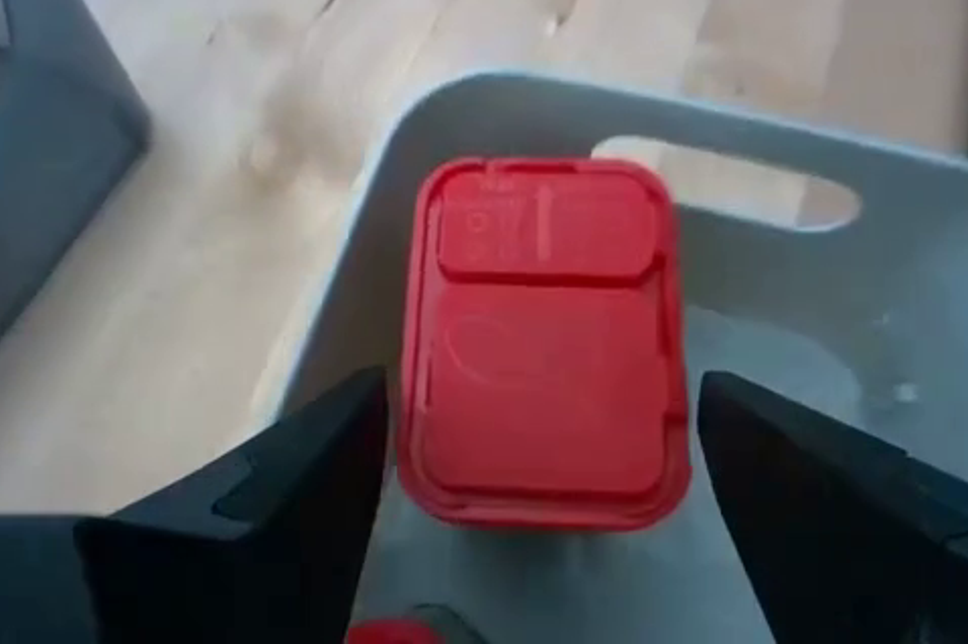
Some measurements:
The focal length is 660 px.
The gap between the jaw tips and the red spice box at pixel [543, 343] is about 0.010 m.
